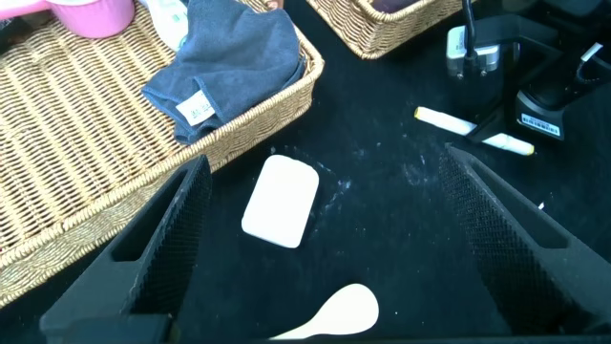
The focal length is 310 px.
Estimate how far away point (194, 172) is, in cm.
10.7
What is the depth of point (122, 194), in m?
0.240
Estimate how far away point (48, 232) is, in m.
0.221
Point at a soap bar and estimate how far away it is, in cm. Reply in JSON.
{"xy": [277, 214], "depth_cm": 29.7}
